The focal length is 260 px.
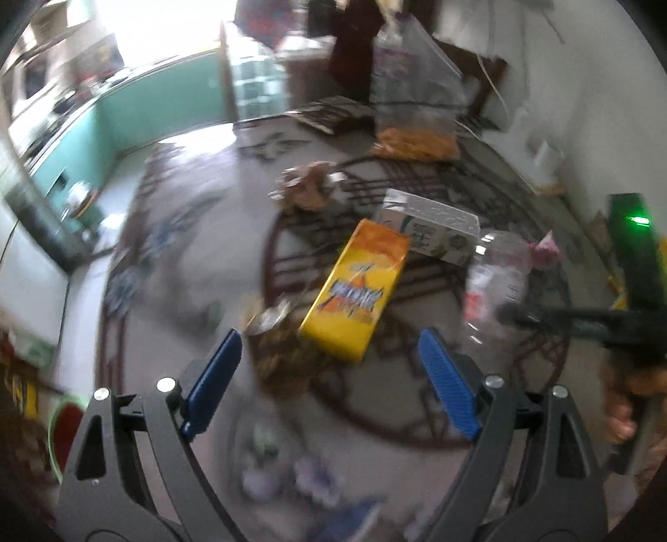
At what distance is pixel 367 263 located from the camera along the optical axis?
0.760 feet

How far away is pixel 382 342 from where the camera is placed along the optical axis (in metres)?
0.231

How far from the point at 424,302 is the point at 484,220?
18.2 cm

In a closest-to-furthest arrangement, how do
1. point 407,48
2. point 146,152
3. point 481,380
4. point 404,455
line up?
point 481,380, point 404,455, point 407,48, point 146,152

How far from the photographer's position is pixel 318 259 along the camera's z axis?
281 mm

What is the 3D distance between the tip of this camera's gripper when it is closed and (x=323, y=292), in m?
0.084

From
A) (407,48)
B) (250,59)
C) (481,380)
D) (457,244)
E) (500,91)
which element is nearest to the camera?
(481,380)

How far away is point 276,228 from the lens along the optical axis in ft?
1.000

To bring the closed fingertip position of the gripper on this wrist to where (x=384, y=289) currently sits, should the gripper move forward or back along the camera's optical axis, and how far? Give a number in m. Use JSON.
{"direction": "forward", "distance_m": 0.087}

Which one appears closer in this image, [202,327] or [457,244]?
[202,327]

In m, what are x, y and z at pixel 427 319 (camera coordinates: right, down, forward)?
(0.096, 0.058, 0.245)

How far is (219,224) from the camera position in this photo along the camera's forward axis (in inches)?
12.04

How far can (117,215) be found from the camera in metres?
1.307

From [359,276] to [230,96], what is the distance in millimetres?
960

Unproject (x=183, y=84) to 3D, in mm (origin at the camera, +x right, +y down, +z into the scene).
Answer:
(-1317, -1571, 1572)

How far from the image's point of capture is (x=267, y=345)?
0.195 m

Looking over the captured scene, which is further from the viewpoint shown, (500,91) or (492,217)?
(500,91)

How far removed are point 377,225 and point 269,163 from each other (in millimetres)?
229

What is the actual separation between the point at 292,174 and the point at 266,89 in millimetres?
820

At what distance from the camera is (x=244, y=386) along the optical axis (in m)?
0.201

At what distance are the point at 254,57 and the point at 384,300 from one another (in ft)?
3.251

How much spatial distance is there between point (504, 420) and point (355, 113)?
19.79 inches

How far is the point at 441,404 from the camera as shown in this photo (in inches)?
7.67

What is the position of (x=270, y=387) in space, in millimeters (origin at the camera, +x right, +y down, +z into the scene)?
(-49, 100, 182)

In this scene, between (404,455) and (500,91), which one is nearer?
(404,455)

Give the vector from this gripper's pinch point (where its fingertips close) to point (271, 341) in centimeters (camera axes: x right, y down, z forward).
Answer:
(-4.9, 3.0, 6.6)

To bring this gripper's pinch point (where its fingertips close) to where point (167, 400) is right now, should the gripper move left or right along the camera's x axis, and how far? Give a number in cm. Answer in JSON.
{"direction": "left", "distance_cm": 5.2}
